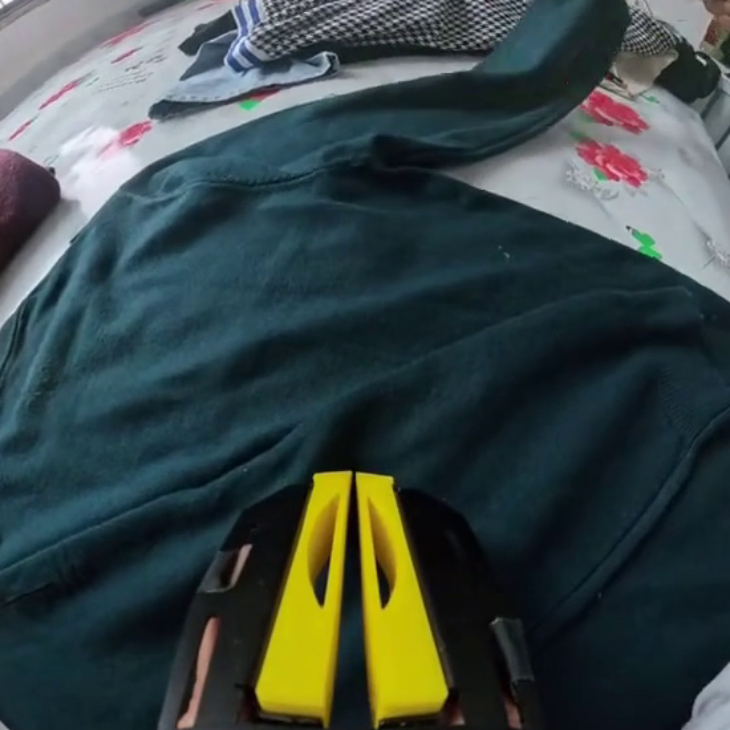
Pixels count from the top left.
is the point at x=231, y=207 nearer to camera compared to the point at x=443, y=669 No.
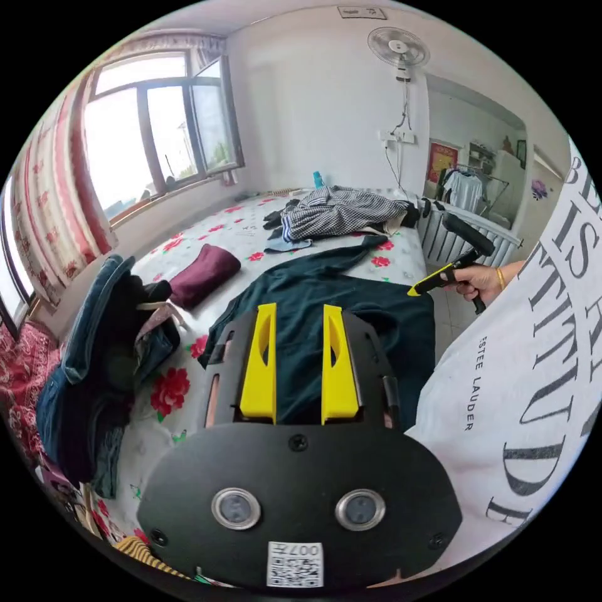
is the point at x=184, y=238 nearer to camera compared to the point at x=287, y=294 No.
